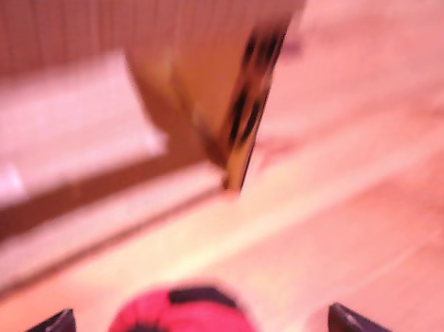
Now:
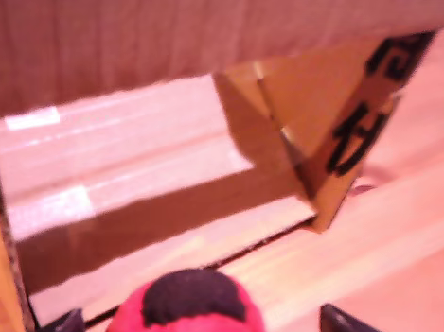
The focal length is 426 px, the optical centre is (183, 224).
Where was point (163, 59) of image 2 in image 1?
[37, 64]
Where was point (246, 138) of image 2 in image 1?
[161, 119]
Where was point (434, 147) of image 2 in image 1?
[341, 117]
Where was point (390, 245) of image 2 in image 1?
[291, 204]
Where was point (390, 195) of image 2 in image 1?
[296, 162]
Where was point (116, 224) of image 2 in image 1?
[47, 198]
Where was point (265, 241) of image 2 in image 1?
[183, 205]
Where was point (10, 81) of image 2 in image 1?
out of view
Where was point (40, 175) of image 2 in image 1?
out of view
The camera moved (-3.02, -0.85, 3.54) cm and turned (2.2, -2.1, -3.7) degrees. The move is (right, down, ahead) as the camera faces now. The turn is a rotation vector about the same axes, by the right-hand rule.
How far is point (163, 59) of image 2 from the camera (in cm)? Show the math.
Same point in image 1: (37, 64)
Lens distortion: small
Without the rotation = (37, 64) rotated by (-2.2, 2.1, 3.7) degrees = (66, 76)
Parallax in x = 66 - 163 = -97 px
Pixels from centre = 66 - 183 = -117 px
Depth = (focal length · move right - pixels from centre · move ahead) / parallax = (426 · (-3.02) - (-117) · 3.54) / (-97) = (-1286.52 - (-414.18)) / (-97) = -872.34 / (-97) = 9.0 cm
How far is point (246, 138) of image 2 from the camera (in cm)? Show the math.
Same point in image 1: (161, 119)
Lens distortion: small
Without the rotation = (161, 119) rotated by (-2.2, 2.1, 3.7) degrees = (183, 136)
Parallax in x = 183 - 246 = -63 px
Pixels from centre = 183 - 183 = 0 px
Depth = (focal length · move right - pixels from centre · move ahead) / parallax = (426 · (-3.02) - 0 · 3.54) / (-63) = (-1286.52 - 0) / (-63) = -1286.52 / (-63) = 20.4 cm
